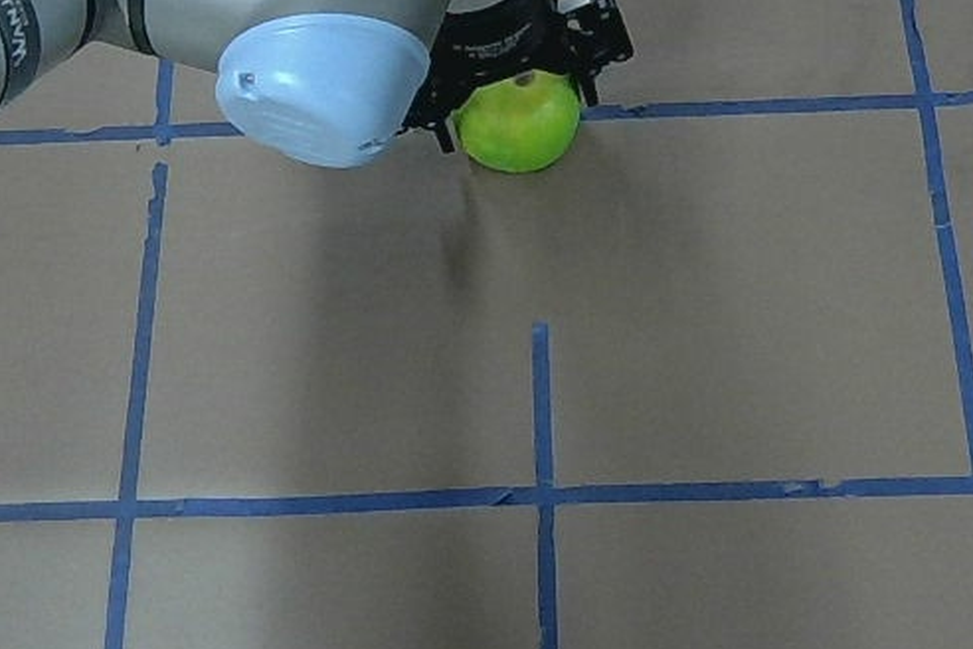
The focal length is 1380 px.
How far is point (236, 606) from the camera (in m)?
0.771
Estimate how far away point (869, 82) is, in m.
0.879
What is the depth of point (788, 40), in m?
0.897
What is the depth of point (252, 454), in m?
0.802
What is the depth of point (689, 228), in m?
0.847
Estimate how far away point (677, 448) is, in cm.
79.3
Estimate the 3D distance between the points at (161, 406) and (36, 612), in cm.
13.0
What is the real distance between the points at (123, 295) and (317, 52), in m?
0.381
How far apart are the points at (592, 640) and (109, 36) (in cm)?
41.7
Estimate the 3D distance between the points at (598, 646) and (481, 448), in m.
0.126
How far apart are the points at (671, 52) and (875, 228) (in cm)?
17.0
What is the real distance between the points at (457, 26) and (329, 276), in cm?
22.2
